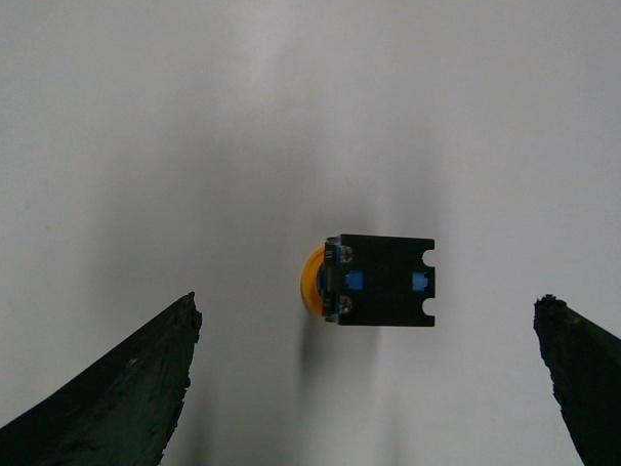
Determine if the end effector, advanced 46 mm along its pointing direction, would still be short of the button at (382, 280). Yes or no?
No

